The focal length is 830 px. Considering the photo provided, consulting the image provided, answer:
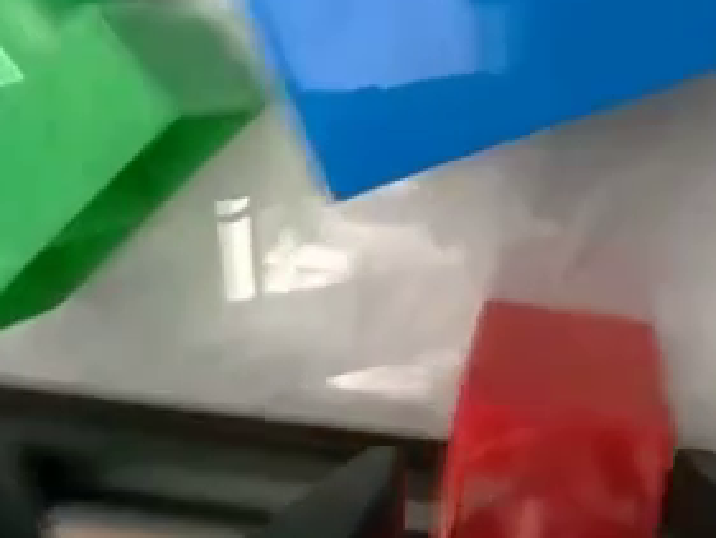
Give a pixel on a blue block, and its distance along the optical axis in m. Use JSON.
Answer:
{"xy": [518, 3], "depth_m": 0.095}

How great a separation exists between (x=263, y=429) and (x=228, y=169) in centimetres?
5.0

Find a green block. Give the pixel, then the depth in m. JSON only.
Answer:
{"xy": [34, 141], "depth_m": 0.121}

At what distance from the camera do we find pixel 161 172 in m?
0.142

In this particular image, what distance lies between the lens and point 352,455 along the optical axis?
0.155m

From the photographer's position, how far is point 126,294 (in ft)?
0.532

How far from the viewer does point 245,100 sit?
13.5cm

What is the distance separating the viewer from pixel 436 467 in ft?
0.505

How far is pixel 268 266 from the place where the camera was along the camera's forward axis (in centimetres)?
15.4

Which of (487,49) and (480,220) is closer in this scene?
(487,49)

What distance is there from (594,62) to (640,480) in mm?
49

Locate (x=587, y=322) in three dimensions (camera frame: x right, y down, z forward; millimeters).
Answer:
(39, 9, 135)

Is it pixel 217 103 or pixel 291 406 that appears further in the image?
pixel 291 406

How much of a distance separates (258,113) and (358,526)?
3.26 inches

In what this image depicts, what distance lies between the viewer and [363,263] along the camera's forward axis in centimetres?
15.0

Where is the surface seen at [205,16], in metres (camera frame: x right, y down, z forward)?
(-0.025, -0.041, 0.142)

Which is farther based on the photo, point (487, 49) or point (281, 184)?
point (281, 184)

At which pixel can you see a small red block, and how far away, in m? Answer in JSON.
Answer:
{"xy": [554, 467], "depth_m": 0.093}

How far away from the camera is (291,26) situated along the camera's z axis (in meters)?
0.101

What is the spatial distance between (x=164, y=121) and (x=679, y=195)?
0.266 feet
